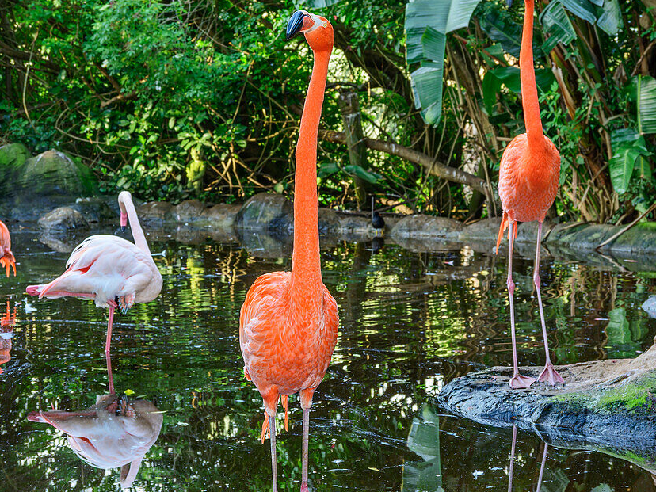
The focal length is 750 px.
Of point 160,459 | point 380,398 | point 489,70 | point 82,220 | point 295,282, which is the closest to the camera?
point 295,282

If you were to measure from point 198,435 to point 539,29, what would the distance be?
767 centimetres

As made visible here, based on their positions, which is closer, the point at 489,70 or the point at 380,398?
the point at 380,398

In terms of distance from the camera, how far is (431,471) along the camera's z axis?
3416 millimetres

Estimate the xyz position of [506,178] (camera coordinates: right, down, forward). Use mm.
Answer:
(1167, -440, 4923)

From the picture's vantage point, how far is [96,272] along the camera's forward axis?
210 inches

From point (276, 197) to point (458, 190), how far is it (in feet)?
11.8

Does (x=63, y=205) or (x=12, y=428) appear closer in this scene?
(x=12, y=428)

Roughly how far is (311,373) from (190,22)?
1274 cm

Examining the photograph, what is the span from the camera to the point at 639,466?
11.2ft

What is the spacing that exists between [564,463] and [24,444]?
2.61 metres

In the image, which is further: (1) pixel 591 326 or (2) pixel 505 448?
(1) pixel 591 326

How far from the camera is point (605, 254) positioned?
10293 millimetres

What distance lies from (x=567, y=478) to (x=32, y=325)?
4647mm

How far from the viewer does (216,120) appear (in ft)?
52.8

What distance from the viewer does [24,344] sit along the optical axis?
5658mm

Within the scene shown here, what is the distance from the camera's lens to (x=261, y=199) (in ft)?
49.5

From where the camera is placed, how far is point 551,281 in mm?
8293

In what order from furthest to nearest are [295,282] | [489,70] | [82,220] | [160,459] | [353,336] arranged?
[82,220] → [489,70] → [353,336] → [160,459] → [295,282]

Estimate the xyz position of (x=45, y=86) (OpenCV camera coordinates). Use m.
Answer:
(-6.43, -3.62, 17.20)

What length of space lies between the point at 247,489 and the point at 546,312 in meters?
4.18

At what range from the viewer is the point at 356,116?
1416cm

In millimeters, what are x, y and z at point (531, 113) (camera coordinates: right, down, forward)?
(1235, -804, 4578)
